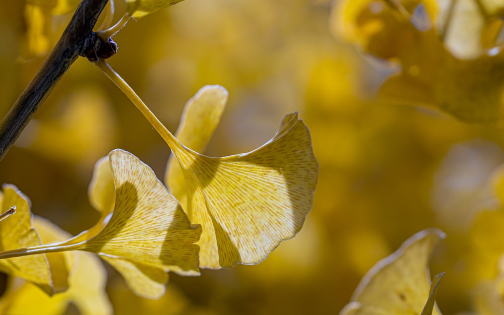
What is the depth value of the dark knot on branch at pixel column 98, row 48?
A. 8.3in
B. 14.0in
A
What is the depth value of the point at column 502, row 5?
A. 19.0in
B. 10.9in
B
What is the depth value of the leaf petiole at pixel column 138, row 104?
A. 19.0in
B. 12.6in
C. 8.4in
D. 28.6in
C
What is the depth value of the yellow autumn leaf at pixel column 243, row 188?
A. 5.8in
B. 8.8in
B
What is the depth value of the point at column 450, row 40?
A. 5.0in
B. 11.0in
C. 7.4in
B
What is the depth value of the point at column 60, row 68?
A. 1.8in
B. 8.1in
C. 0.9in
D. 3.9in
B
